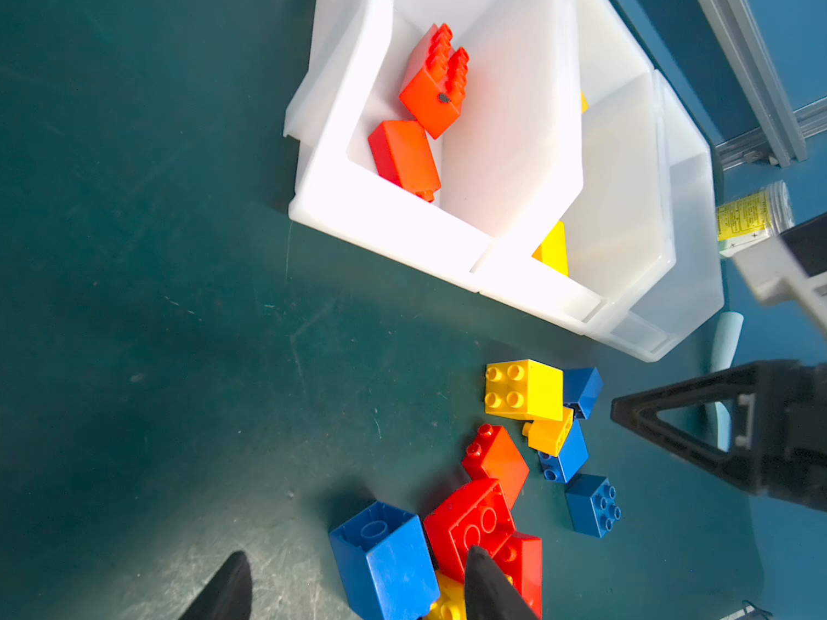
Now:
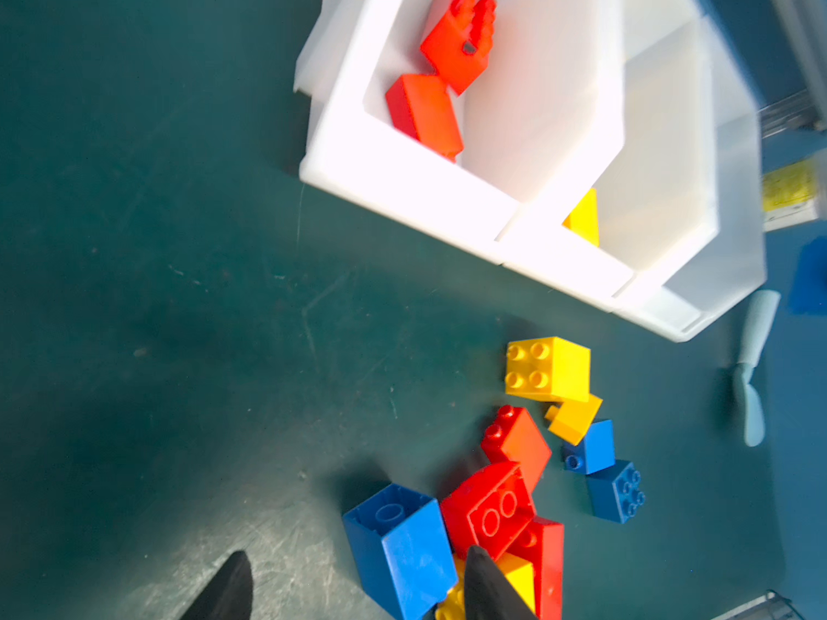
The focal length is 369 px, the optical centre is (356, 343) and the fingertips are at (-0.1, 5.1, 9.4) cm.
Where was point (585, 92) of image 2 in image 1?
[547, 139]
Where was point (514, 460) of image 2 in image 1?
[493, 477]
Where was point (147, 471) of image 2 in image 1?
[141, 492]
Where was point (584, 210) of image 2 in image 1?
[553, 242]
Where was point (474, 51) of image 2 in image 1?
[448, 100]
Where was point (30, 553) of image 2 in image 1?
[26, 573]
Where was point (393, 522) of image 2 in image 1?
[377, 539]
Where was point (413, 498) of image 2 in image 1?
[397, 514]
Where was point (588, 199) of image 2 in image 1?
[556, 232]
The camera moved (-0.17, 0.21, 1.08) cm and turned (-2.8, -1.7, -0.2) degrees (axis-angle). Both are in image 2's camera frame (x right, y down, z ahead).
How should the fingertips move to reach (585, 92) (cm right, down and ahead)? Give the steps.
Same point in image 1: (547, 139)
Lens distortion: small, but non-square pixels can throw off triangulation
Estimated depth ≈ 16.3 cm
Right of the camera ≈ 10.1 cm
Down from the camera ≈ -10.4 cm
Offset = (right, down, depth) − fingertips = (10.1, -10.4, 16.3) − (-0.1, 5.1, 9.4) = (10.2, -15.5, 6.9) cm
Between the fingers? no
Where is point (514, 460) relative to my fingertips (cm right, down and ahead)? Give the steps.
Same point in image 1: (493, 477)
Lens distortion: small
With the camera's turn undone = (493, 477) rotated by (2.8, 1.7, 0.2) degrees = (503, 459)
Shift in x = 503 − 514 = -11 px
Pixels from centre = 503 − 356 = 147 px
Depth = (focal length × move right − pixels from centre × move ahead) ÷ shift = (369 × (-0.17) − 147 × 1.08) ÷ (-11) = (-62.73 − 158.76) ÷ (-11) = -221.49 ÷ (-11) = 20.1 cm
Right of the camera ≈ 8.6 cm
Down from the camera ≈ 6.0 cm
Offset = (right, down, depth) − fingertips = (8.6, 6.0, 20.1) − (-0.1, 5.1, 9.4) = (8.7, 0.9, 10.7) cm
Between the fingers? no
